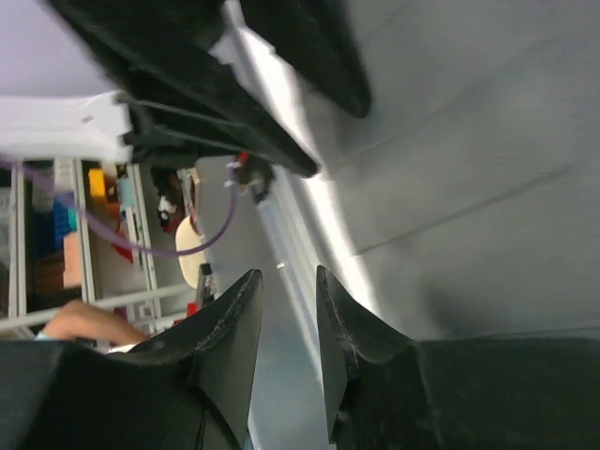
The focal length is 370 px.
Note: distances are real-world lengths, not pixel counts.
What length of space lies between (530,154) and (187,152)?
1.279 feet

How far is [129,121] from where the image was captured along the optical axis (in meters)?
0.402

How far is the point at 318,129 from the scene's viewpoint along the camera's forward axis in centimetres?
23.2

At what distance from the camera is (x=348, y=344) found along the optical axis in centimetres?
7.3

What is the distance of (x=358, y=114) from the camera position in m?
0.178

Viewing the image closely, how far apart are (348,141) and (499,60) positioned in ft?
0.302

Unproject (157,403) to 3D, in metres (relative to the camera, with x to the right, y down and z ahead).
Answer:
(-0.020, 0.024, 0.051)

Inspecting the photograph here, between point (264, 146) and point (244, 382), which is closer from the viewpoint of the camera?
point (244, 382)

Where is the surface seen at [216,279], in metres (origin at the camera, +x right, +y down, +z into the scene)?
(-0.185, 0.113, 0.802)

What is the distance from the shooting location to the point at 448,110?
0.455 feet

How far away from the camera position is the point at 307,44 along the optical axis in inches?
6.18

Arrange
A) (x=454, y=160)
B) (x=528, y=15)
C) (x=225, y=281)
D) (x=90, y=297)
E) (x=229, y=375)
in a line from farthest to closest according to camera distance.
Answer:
(x=90, y=297) > (x=225, y=281) > (x=454, y=160) > (x=528, y=15) > (x=229, y=375)

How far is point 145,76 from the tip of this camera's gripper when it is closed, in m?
0.100

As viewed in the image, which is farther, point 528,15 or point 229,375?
point 528,15

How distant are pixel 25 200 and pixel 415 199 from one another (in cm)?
296.5

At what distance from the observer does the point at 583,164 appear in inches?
4.01

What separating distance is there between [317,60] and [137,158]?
1.094ft

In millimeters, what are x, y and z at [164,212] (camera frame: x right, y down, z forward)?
(-850, -95, 2291)

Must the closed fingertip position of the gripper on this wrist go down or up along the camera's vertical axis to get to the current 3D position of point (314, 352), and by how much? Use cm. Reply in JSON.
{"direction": "down", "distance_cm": 10.2}

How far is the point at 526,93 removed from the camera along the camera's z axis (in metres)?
0.113

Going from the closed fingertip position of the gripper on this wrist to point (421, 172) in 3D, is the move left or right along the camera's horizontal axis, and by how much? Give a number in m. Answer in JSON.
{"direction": "right", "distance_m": 0.056}

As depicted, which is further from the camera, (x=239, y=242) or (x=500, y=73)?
(x=239, y=242)

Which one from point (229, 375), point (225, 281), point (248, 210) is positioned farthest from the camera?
point (225, 281)

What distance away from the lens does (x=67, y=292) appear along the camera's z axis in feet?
7.513

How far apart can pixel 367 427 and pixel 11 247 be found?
285.4cm

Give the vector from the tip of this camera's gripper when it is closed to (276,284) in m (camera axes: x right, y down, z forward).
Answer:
(-0.025, 0.048, 0.289)

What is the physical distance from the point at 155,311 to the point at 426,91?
2501 millimetres
